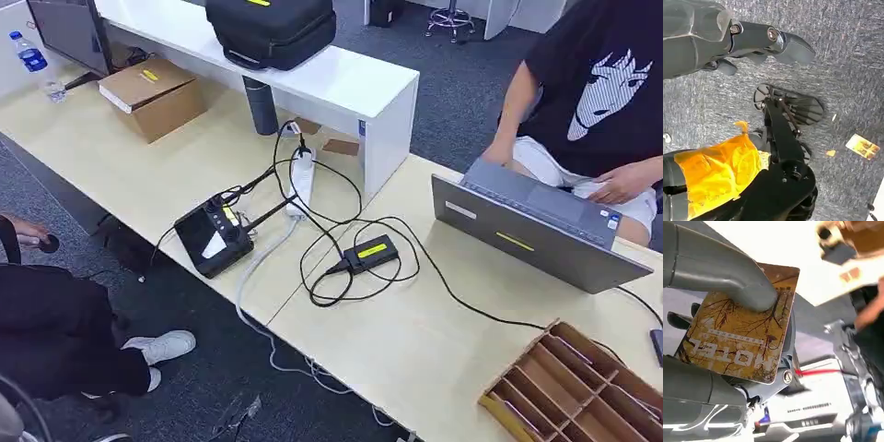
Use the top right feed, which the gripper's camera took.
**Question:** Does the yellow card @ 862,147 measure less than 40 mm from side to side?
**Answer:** no

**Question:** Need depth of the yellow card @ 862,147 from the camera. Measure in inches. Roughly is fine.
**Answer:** 25 in

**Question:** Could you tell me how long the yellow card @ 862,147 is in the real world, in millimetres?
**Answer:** 90 mm

